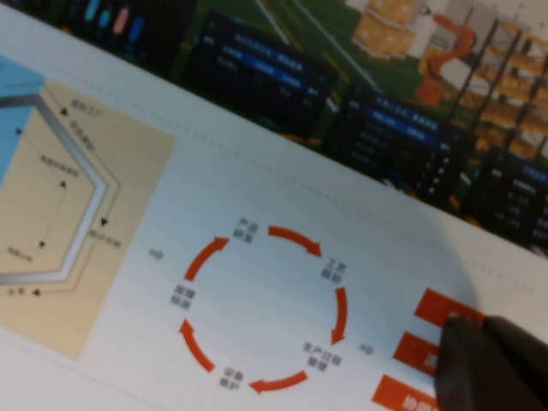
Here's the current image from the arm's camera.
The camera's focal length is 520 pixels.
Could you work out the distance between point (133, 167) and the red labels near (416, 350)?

8.2 centimetres

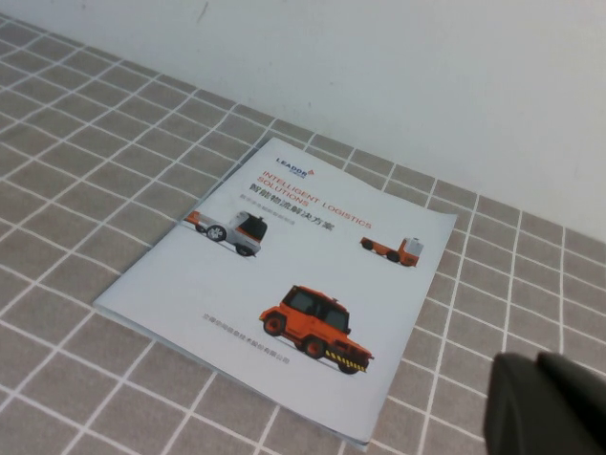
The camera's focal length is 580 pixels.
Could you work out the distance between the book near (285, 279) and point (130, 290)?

12.4 centimetres

